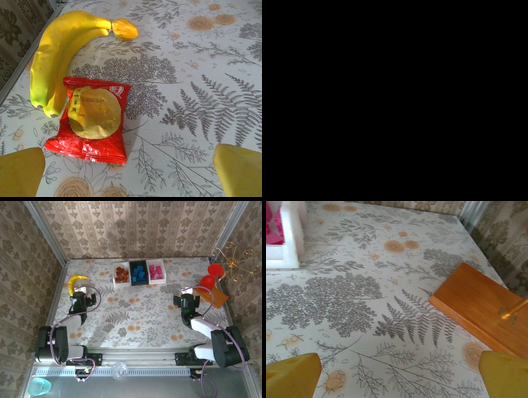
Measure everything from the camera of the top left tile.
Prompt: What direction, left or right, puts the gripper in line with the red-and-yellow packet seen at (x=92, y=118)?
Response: left

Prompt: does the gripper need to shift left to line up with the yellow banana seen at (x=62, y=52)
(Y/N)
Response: Y

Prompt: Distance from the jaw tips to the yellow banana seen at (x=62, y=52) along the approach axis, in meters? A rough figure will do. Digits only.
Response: 0.15

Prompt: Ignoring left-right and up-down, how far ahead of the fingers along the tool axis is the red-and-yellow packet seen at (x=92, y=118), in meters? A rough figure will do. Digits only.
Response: 0.08

